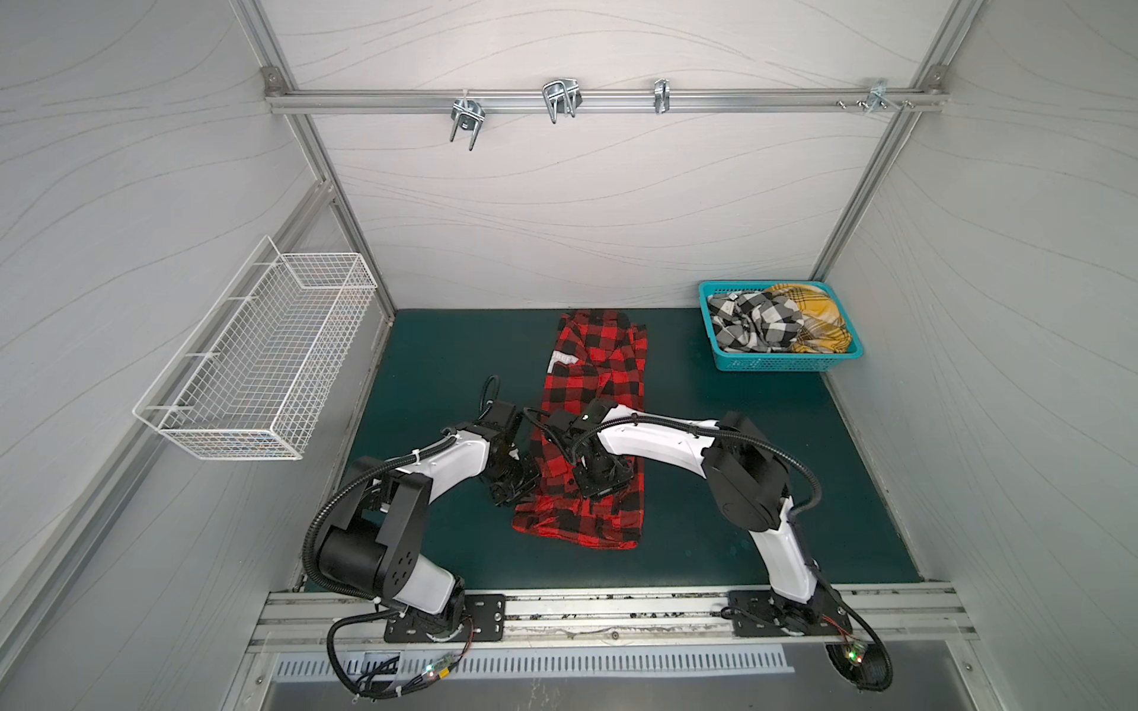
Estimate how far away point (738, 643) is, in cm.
73.4
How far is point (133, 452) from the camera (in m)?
0.525
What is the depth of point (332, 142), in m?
0.903
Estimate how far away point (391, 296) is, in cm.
123.7
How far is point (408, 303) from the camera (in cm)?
127.4
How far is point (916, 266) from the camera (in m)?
0.869
